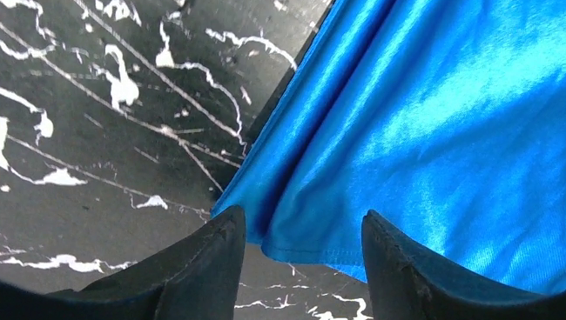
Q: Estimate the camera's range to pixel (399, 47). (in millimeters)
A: About 143 mm.
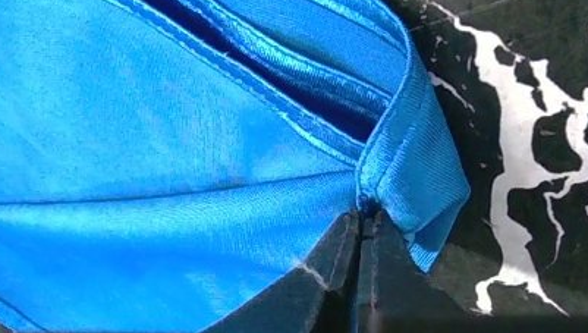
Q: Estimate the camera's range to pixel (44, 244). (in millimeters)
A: About 279 mm.
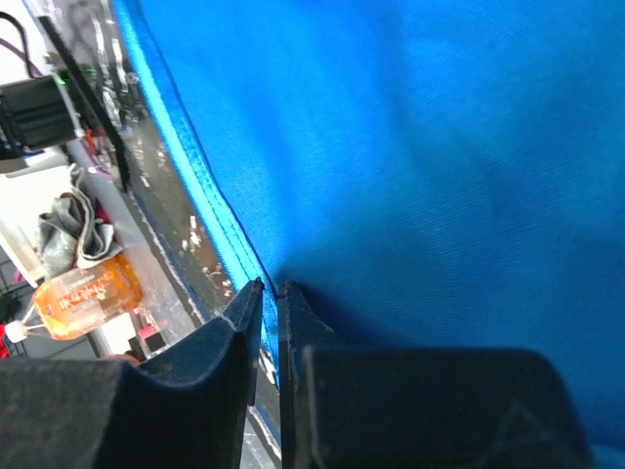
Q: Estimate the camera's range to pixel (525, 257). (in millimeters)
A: About 84 mm.
